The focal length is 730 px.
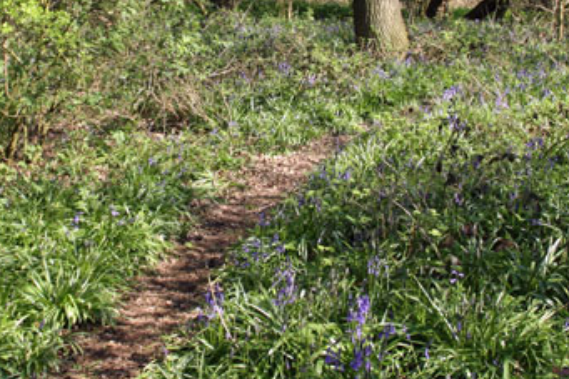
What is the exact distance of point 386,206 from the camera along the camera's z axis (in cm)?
483

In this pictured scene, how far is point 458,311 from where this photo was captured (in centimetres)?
379

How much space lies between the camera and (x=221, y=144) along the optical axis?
7.25m

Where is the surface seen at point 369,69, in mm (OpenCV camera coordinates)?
(1053, -1538, 9400)

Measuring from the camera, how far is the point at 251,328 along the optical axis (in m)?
3.86

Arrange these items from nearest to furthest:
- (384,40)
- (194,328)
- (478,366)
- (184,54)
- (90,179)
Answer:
1. (478,366)
2. (194,328)
3. (90,179)
4. (184,54)
5. (384,40)

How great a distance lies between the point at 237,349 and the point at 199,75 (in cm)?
488

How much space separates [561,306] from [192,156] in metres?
3.86

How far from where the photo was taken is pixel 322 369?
3.47m

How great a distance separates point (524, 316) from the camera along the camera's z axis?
147 inches

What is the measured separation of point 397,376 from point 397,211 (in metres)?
1.65

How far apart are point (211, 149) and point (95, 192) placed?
1.75 m

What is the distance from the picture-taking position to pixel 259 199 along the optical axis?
628cm

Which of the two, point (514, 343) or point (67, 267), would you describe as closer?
point (514, 343)

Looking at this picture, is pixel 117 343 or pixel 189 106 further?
pixel 189 106

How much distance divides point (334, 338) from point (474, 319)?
26.1 inches

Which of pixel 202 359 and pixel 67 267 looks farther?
pixel 67 267

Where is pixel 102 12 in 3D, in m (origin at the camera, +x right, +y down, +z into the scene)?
(-1.61, -1.56, 6.19)

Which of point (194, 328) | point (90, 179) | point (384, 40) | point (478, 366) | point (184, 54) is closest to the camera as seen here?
point (478, 366)

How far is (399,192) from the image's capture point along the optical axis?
500 centimetres

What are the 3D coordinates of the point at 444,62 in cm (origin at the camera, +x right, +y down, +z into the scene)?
(207, -169, 990)

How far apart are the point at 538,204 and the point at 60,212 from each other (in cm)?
315

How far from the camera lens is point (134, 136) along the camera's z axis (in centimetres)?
712
